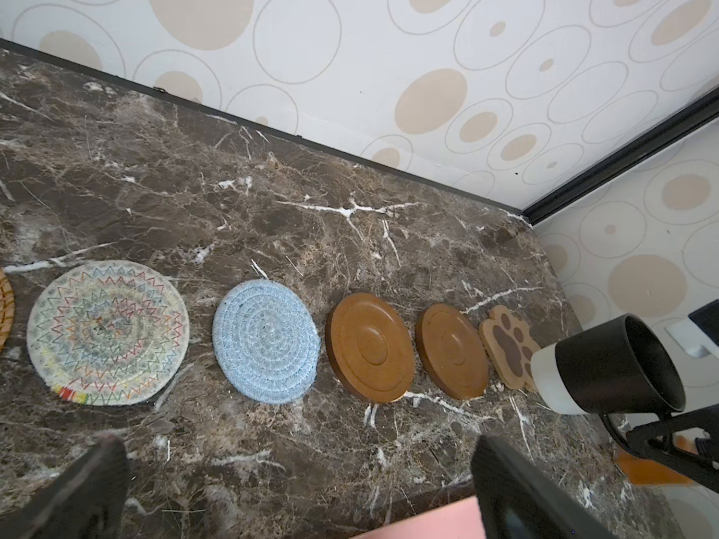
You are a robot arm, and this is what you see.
need distance the brown paw seen at column 510, row 349 to point column 34, row 368
536 mm
So is point column 429, row 231 further from the camera than 1200 mm, would you say? (yes/no)
No
Report the depth value at the brown paw seen at column 510, row 349.
535 mm
I'm trying to figure out if point column 552, row 164 or the black cup seen at column 607, row 374 is closer to the camera. Which?
The black cup seen at column 607, row 374
Where along the depth axis is point column 516, row 504, counting from the camera?
86 mm
Point column 112, row 210 is how far from the camera?
275 mm
Which has the larger distance to the camera, point column 34, row 368 or point column 559, row 212?
Point column 559, row 212
How far away from the viewer does point column 478, row 18 sit?
446 mm
